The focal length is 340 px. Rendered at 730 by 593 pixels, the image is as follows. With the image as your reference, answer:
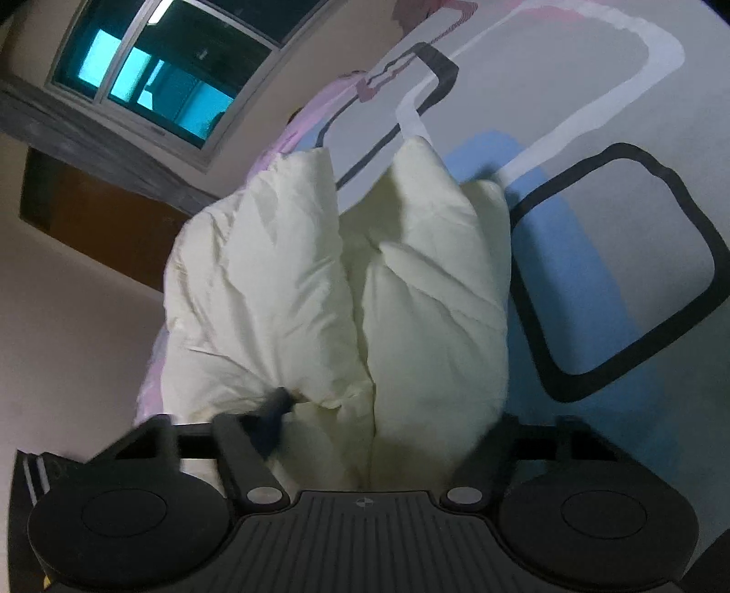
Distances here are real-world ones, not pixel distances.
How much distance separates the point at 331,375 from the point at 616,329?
0.381 ft

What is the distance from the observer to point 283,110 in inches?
65.48

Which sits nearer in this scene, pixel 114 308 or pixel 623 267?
pixel 623 267

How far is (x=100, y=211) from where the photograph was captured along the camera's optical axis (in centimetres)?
178.5

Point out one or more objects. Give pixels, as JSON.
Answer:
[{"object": "window", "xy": [160, 69]}]

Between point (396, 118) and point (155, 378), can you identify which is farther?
point (155, 378)

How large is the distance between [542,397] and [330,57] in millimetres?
1971

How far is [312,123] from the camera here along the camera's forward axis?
0.72 metres

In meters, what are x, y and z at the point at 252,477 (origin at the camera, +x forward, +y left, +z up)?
(0.062, 0.023, -0.034)

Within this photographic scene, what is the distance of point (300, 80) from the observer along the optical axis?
1.54 m

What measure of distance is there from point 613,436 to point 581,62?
25.2 centimetres

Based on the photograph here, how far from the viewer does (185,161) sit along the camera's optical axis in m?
1.78

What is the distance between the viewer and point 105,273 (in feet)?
7.15

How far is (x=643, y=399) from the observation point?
0.309 feet

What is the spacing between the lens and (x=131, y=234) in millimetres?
2005

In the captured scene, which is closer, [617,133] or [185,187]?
[617,133]

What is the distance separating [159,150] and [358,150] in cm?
201.9

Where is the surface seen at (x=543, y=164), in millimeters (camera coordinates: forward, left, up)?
(168, -105, 88)
